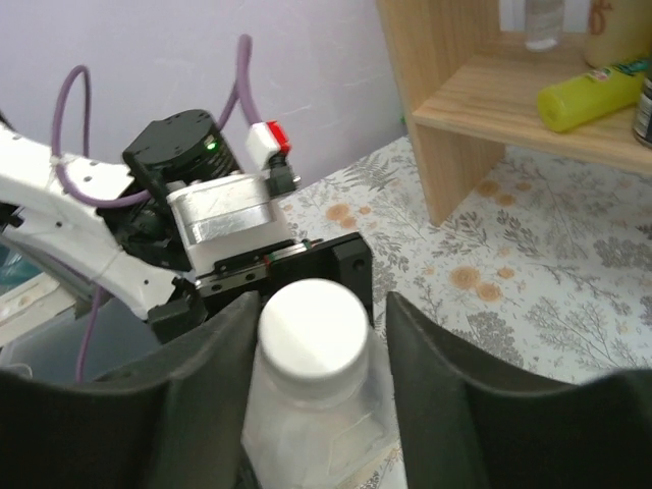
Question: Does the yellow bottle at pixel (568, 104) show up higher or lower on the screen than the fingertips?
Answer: higher

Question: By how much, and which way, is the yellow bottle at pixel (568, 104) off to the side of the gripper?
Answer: right by 22.2 cm

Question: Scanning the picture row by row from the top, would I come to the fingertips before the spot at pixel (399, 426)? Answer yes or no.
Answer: yes

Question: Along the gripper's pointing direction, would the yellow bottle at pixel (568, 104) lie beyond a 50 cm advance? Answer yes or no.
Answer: no

